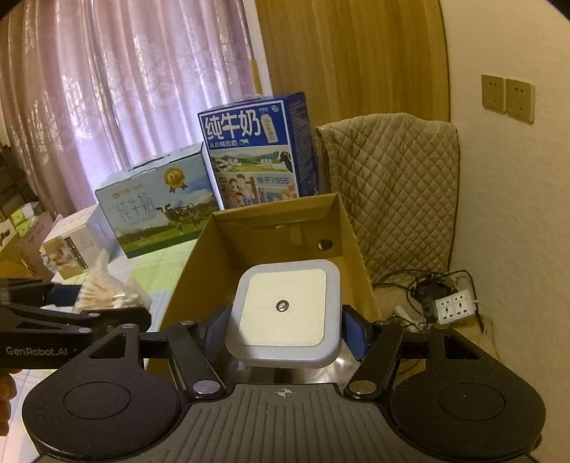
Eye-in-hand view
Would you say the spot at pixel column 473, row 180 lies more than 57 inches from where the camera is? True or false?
false
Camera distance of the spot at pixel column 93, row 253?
around 57 centimetres
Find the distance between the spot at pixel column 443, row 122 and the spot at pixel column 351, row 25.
around 36 centimetres
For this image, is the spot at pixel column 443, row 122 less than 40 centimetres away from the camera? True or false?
false
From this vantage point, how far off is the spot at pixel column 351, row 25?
around 45 centimetres
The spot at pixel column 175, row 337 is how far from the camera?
around 8 centimetres
